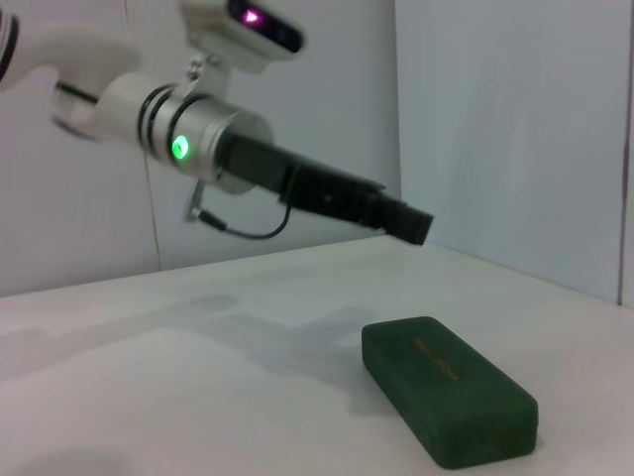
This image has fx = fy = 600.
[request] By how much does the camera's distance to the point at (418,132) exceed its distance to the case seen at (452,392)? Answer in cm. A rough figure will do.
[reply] About 44 cm
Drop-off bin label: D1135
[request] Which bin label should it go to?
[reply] Bin D1135
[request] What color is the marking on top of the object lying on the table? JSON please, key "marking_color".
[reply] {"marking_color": "gold"}
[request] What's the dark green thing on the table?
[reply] It's a rectangular box-like case with rounded edges.
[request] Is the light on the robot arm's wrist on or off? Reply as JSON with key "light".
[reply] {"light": "on"}
